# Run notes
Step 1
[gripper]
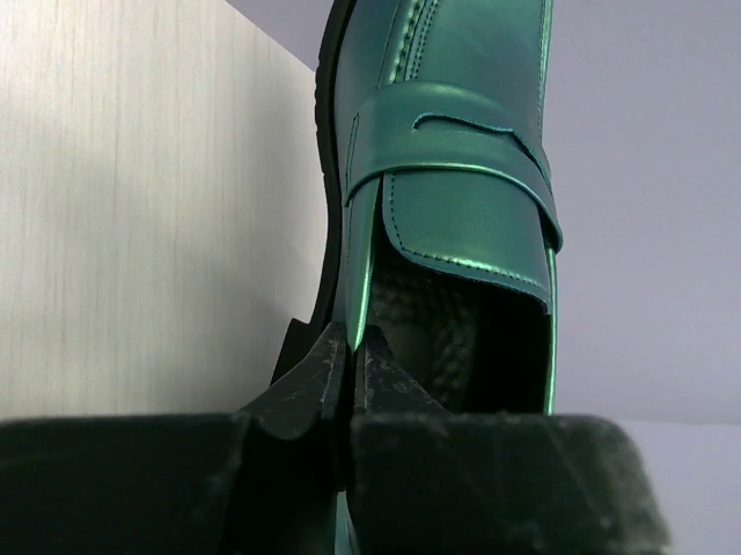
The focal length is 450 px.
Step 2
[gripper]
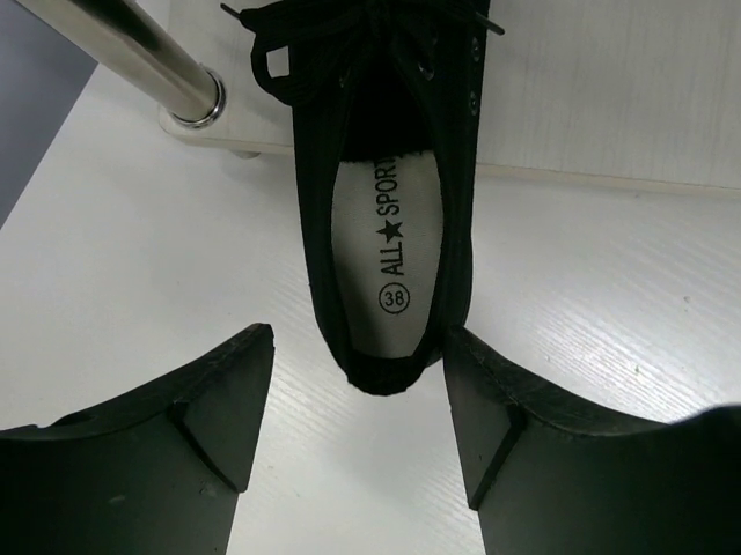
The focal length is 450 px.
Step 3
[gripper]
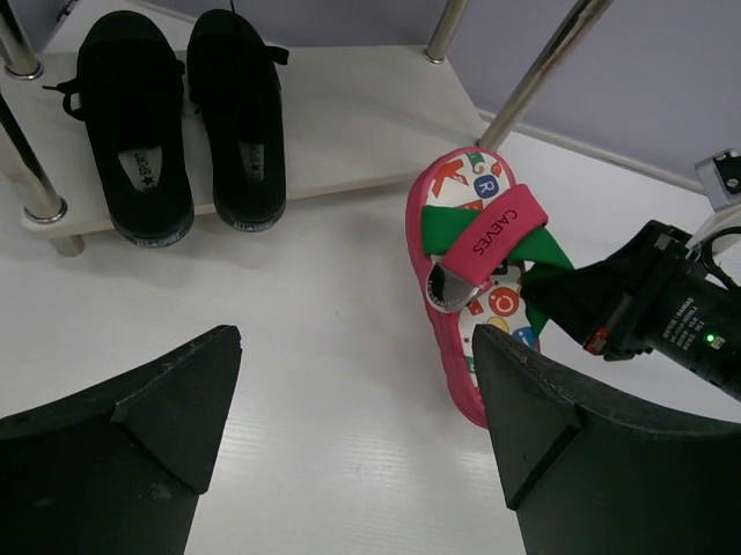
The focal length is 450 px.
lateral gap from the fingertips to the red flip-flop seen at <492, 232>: 0.10 meters to the right.
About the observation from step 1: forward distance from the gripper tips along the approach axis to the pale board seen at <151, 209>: 0.04 meters.
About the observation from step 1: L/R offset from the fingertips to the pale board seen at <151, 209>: 0.08 meters to the left.
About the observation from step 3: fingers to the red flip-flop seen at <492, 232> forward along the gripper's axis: 0.18 meters.
